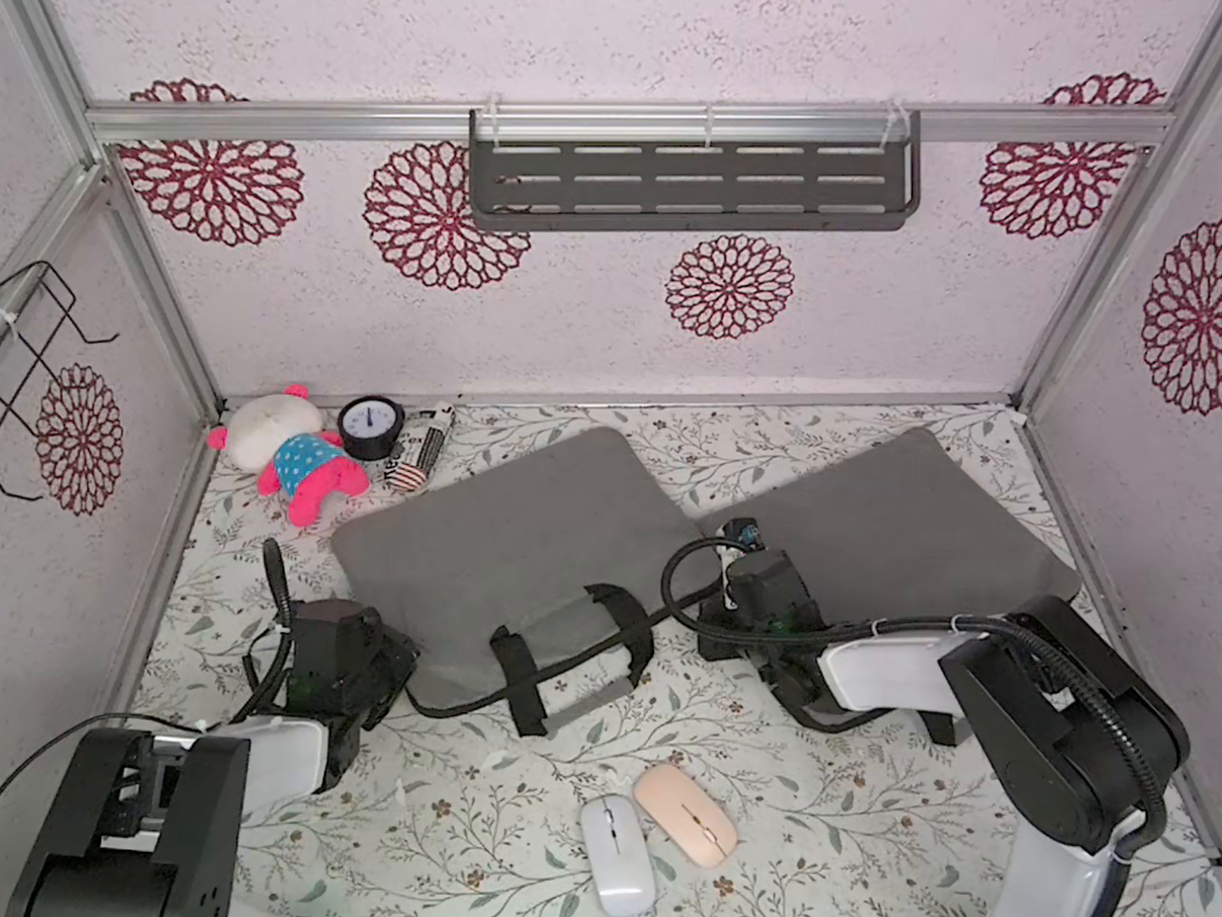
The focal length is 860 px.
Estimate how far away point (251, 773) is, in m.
0.508
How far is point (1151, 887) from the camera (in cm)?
82.8
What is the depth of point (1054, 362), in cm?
120.1
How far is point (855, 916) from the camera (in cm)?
81.0
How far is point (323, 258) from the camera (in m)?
1.099
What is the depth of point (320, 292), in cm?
113.6
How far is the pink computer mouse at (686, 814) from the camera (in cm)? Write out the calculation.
Edges: (644, 767), (727, 862)
Actual size ~ 12.1 cm
Size in pixels = sqrt((727 - 644)**2 + (862 - 767)**2) = 126 px
Distance = focal length * actual size / size in pixels = 860 * 12.1 / 126 = 82.6 cm
